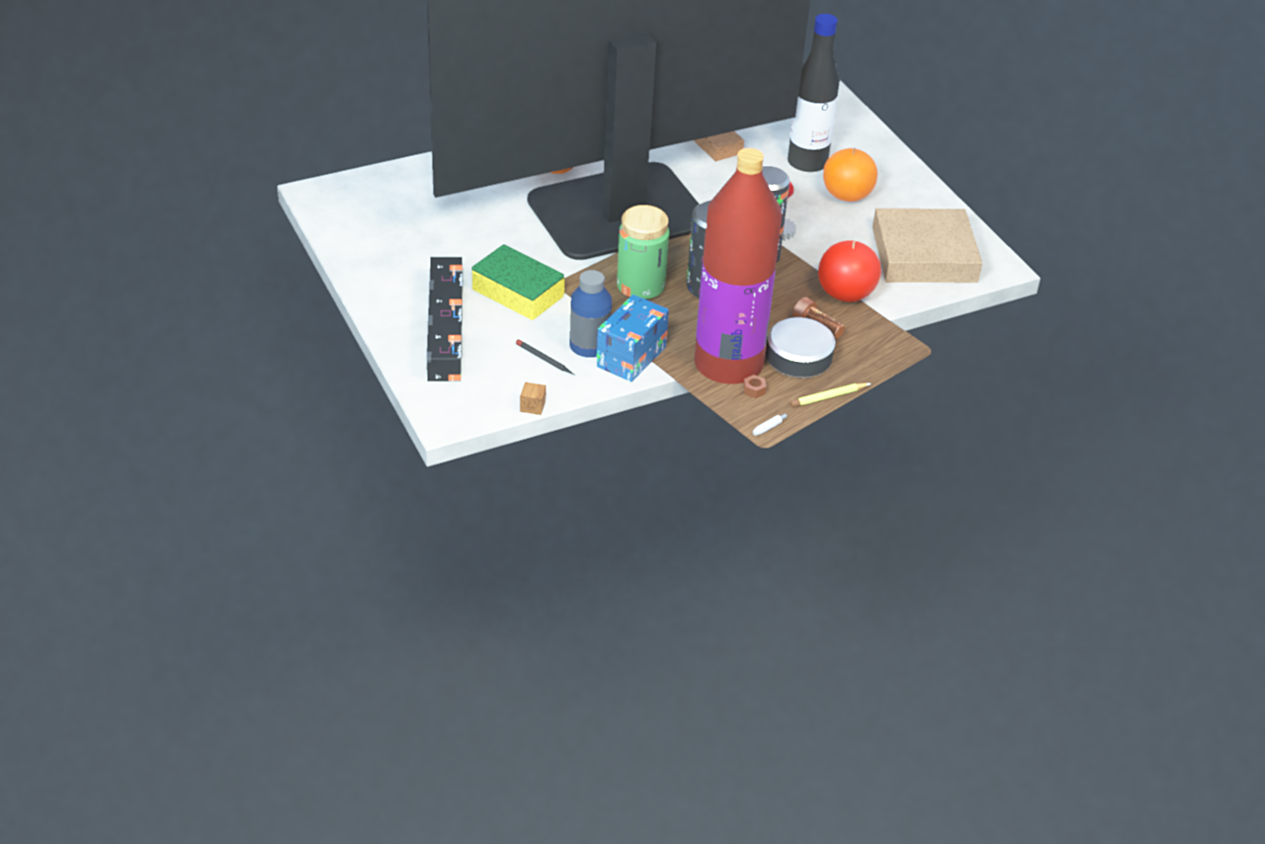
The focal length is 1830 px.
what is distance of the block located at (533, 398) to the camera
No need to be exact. 220 centimetres
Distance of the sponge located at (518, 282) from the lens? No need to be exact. 235 centimetres
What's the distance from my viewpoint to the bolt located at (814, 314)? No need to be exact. 235 centimetres
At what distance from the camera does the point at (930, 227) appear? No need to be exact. 248 centimetres
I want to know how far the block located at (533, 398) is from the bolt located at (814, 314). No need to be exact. 40 centimetres
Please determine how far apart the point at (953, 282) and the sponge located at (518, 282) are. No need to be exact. 59 centimetres
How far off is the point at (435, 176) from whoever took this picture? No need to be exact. 235 centimetres
